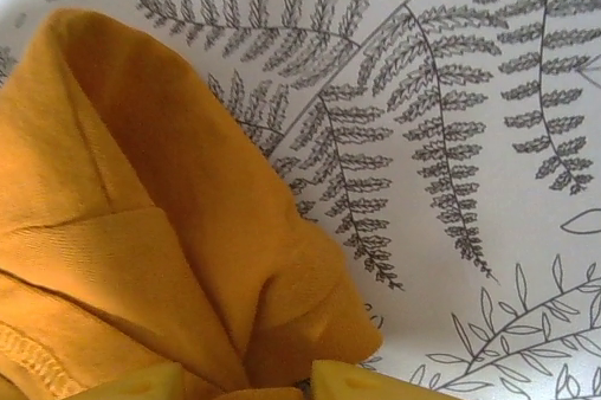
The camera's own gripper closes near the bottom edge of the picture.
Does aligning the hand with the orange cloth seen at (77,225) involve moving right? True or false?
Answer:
false
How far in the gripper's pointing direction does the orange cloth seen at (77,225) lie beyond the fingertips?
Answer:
~11 mm
